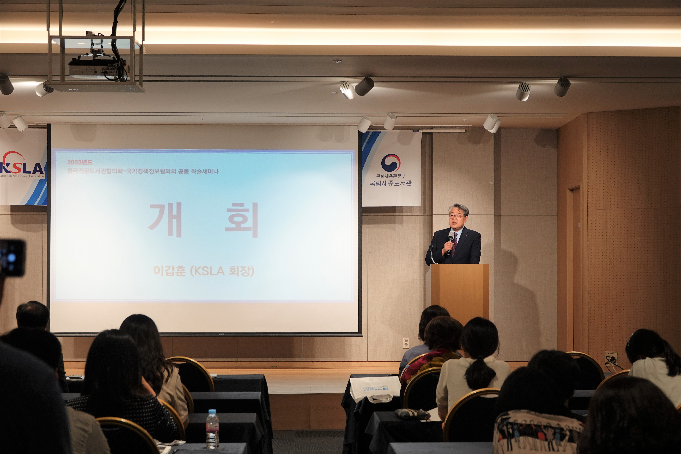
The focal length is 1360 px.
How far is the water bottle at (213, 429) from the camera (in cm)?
597.5
